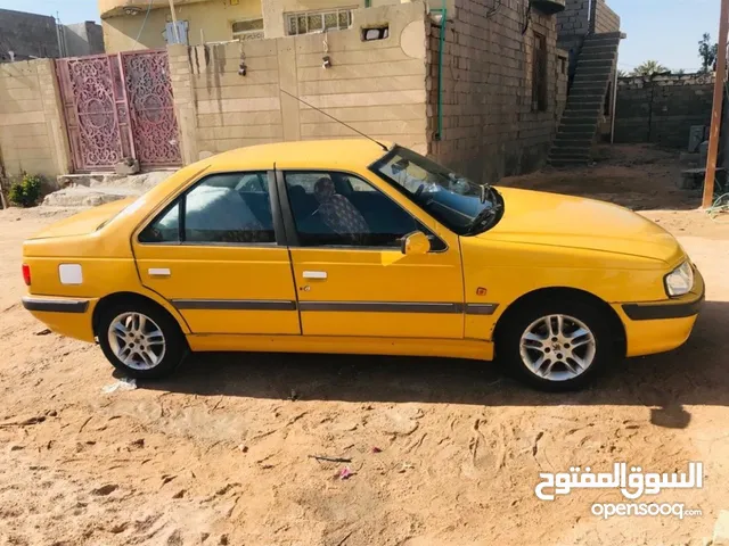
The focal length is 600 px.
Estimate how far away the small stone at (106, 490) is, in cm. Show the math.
Edges: (92, 493), (117, 485)
True size ~ 13.9 cm
Size in the image = sqrt((117 - 92)**2 + (493 - 485)**2) = 26 px
Depth = focal length * true size / size in the image = 600 * 13.9 / 26 = 320.8 cm
